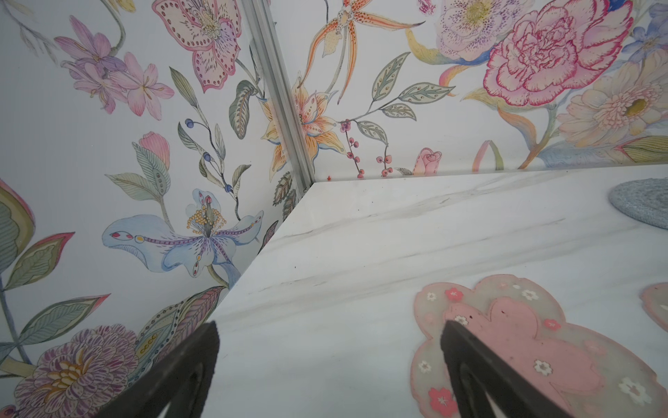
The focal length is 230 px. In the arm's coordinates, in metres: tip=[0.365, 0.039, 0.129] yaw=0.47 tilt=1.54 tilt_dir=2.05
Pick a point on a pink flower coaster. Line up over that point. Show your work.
Pink flower coaster: at (585, 372)
Spot straight below the gripper: below the image
Error right in the image ≈ 0.156 m
Error up in the image ≈ 0.032 m
Image right, in the arm's axes = (cos(yaw), sin(yaw)) = (cos(0.47), sin(0.47)) = (0.892, 0.453)
Image up, in the arm's axes = (-sin(yaw), cos(yaw)) = (-0.453, 0.892)
Move = error right * image right + error up * image up = 0.156 * (0.892, 0.453) + 0.032 * (-0.453, 0.892) = (0.125, 0.099) m
Target = tip + move = (0.365, 0.039) + (0.125, 0.099) = (0.490, 0.138) m
Length of the move = sqrt(0.125^2 + 0.099^2) = 0.159 m
Lined up to begin with (within 0.02 m)? 0.159 >= 0.02, so no
